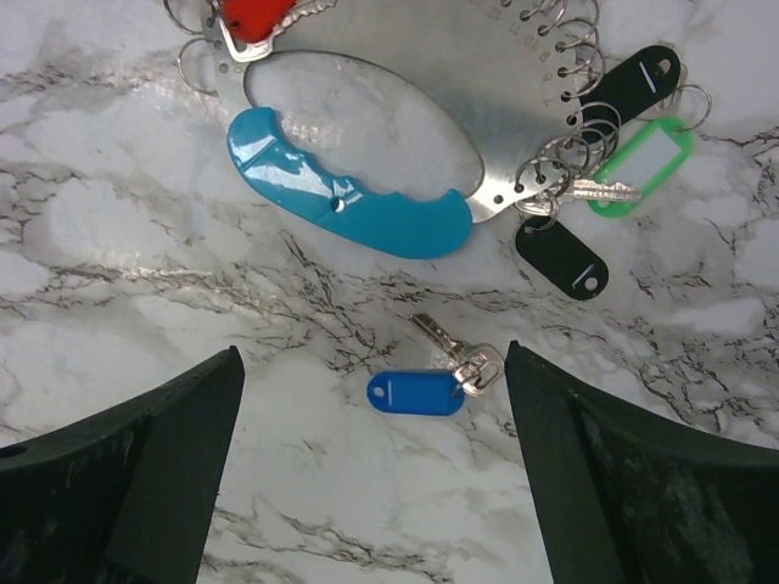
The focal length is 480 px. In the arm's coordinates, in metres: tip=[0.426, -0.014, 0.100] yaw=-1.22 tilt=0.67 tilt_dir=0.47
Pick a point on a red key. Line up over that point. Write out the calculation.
Red key: at (250, 18)
Where the gripper would land: (397, 299)
Offset right in the picture ≈ -0.060 m
Offset up in the picture ≈ 0.124 m
Picture right, in the arm's axes = (cos(yaw), sin(yaw)) = (cos(-1.22), sin(-1.22)) = (0.344, -0.939)
Picture up, in the arm's axes = (-sin(yaw), cos(yaw)) = (0.939, 0.344)
Move = offset right × picture right + offset up × picture up = -0.060 × (0.344, -0.939) + 0.124 × (0.939, 0.344) = (0.096, 0.099) m
New position = tip + move = (0.426, -0.014) + (0.096, 0.099) = (0.522, 0.085) m
Distance to move = √(0.096² + 0.099²) = 0.138 m
Lined up before moving (within 0.02 m)? 0.138 ≥ 0.02, so no
